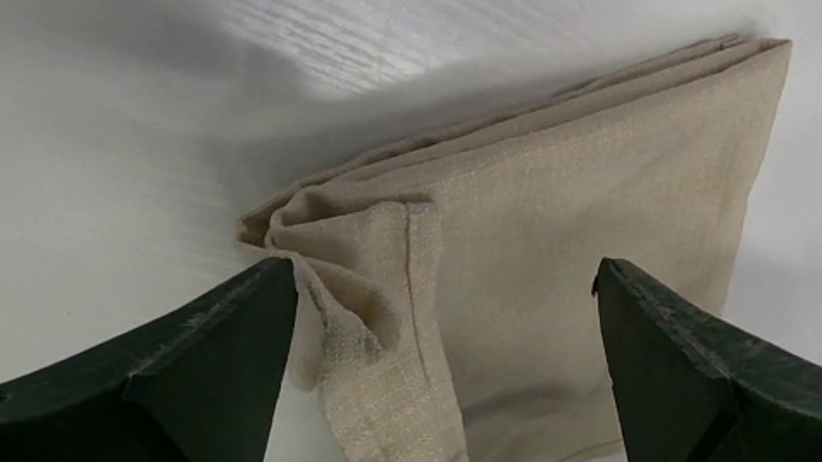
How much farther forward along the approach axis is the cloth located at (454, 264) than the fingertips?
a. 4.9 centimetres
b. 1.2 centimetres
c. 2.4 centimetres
a
